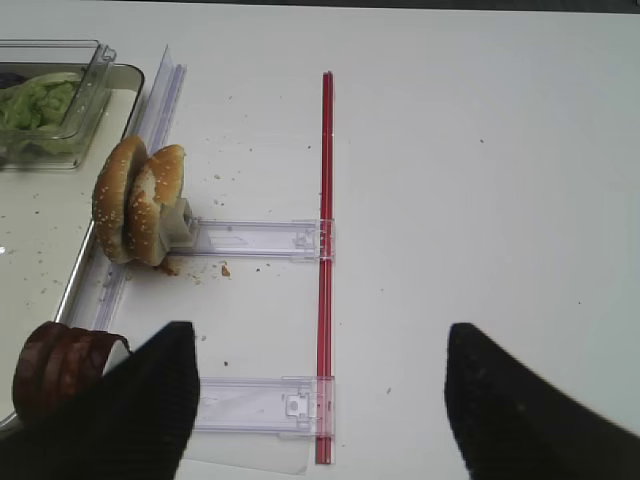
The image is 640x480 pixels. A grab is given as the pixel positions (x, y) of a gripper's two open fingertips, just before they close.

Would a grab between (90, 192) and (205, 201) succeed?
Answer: Yes

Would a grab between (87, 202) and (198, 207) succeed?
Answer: Yes

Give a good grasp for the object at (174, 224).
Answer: [[88, 199], [199, 198]]

